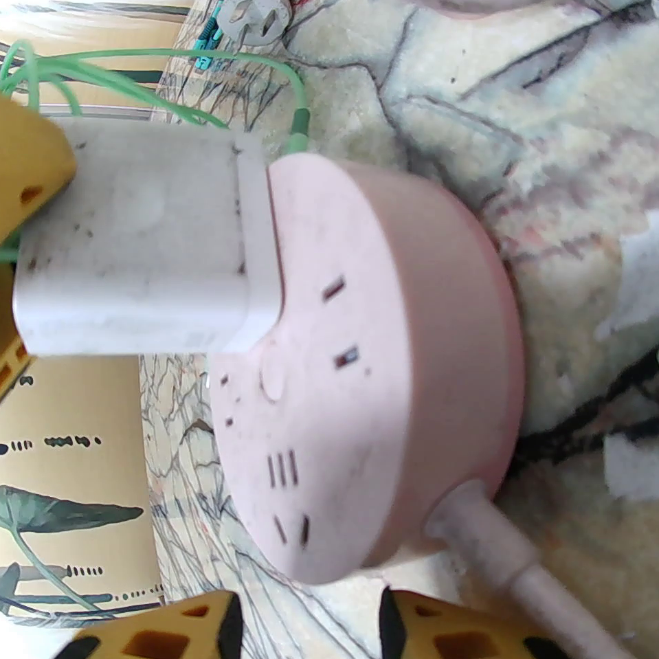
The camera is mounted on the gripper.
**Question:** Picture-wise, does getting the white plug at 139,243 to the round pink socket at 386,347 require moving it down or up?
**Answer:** Down

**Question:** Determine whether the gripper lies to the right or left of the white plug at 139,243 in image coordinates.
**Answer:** Right

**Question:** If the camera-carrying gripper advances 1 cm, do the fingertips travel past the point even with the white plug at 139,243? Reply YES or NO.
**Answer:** NO

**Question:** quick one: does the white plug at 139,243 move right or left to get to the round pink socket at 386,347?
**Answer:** Right

